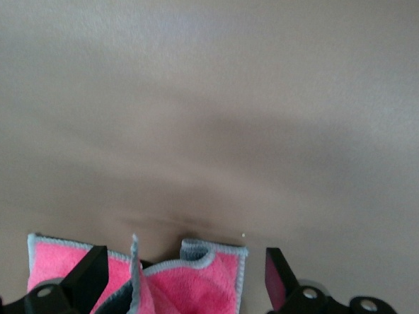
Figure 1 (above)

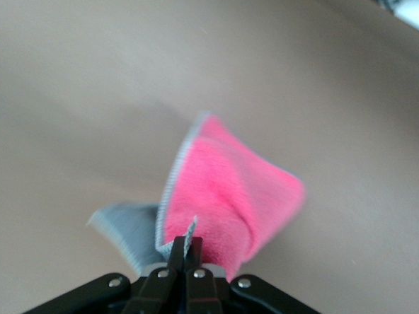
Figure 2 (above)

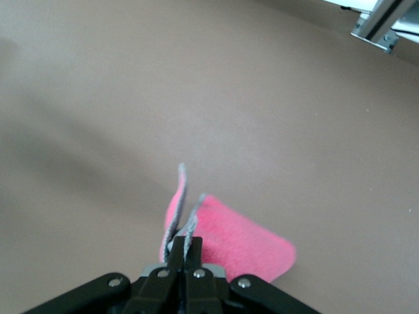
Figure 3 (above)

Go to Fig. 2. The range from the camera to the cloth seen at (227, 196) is 206 millimetres.
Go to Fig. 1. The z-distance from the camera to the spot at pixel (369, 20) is 164 millimetres.
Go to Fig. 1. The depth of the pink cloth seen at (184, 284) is 193 millimetres.
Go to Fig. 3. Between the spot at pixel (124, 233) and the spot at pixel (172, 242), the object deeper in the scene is the spot at pixel (124, 233).
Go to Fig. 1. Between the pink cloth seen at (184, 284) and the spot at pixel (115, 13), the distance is 185 millimetres.
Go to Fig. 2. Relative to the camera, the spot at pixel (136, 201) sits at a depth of 383 millimetres.
